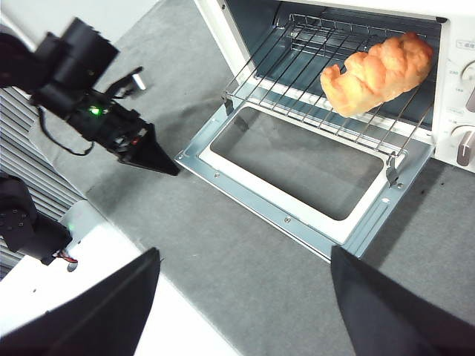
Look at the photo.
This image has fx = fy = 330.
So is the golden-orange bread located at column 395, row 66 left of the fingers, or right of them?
right
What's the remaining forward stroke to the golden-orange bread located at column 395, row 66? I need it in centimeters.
23.1 centimeters more.
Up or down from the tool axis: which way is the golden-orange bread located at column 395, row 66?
The gripper should go up.
